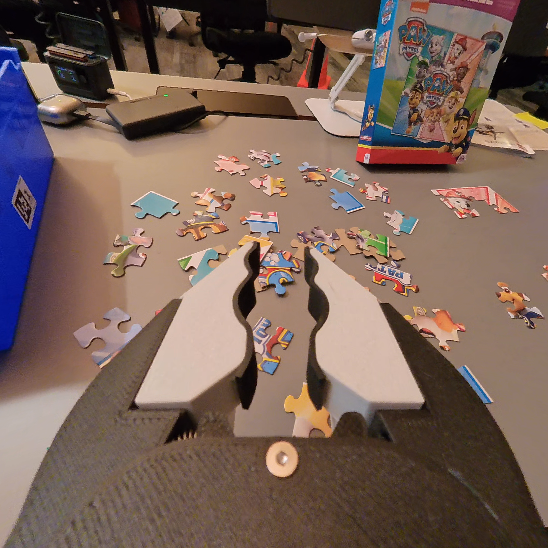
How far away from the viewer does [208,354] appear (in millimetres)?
76

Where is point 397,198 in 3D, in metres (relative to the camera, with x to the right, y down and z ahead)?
(0.179, -0.107, 0.374)

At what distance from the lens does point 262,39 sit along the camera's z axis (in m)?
1.733

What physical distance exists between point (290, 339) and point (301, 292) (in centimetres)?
5.0

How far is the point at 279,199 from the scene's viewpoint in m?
0.345

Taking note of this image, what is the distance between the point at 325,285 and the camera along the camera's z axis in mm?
102

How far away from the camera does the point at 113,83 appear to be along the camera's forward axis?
1.665ft

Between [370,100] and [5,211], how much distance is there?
1.404ft

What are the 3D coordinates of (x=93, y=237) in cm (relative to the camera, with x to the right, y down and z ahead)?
(-17.4, -3.6, 27.3)

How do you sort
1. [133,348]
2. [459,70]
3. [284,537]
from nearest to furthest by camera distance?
1. [284,537]
2. [133,348]
3. [459,70]

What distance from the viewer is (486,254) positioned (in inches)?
12.51

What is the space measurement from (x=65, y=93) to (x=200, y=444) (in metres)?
0.615

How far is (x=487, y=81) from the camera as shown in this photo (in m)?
0.376

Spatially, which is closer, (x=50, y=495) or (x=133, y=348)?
(x=50, y=495)

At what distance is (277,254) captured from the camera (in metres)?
0.278

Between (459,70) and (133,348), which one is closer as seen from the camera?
(133,348)

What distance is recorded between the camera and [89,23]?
43.0 cm

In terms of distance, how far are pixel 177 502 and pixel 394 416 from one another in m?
0.046

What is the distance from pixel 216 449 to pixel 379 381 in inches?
1.61

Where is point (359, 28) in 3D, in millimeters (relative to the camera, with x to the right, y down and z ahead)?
(121, -339, 368)

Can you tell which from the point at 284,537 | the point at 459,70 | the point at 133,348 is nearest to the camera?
the point at 284,537

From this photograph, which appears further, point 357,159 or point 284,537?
point 357,159

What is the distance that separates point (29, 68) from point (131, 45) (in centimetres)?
315.6
